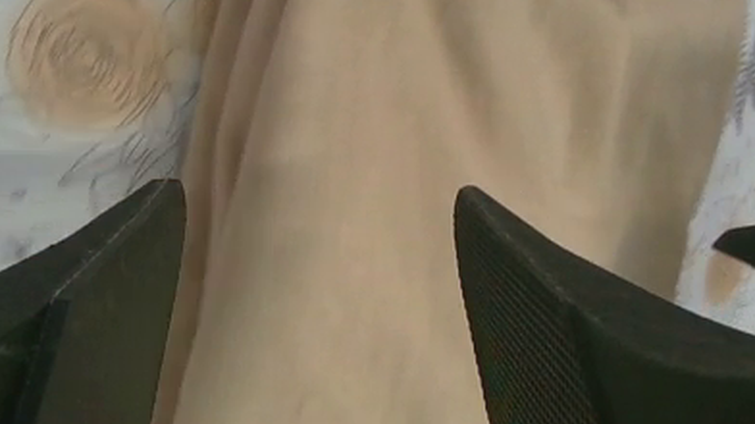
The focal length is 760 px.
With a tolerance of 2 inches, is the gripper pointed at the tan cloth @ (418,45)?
Yes.
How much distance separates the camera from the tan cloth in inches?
8
